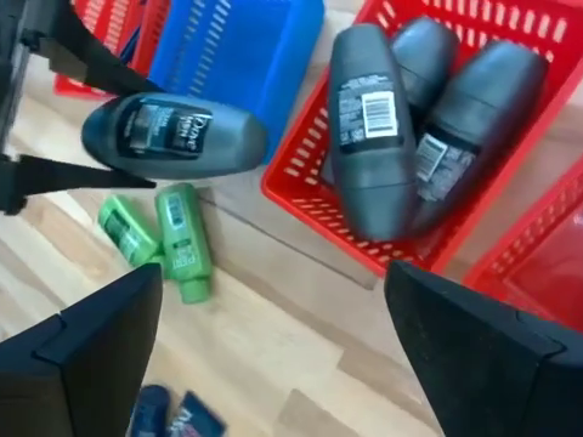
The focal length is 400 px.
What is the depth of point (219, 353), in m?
0.31
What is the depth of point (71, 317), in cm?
7.2
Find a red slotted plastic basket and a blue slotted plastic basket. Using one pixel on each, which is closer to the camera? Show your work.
Red slotted plastic basket: pixel (538, 35), depth: about 19.7 cm
Blue slotted plastic basket: pixel (241, 49), depth: about 33.2 cm
Comparison: 19.7 < 33.2
Closer: red slotted plastic basket
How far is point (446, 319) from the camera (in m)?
0.08
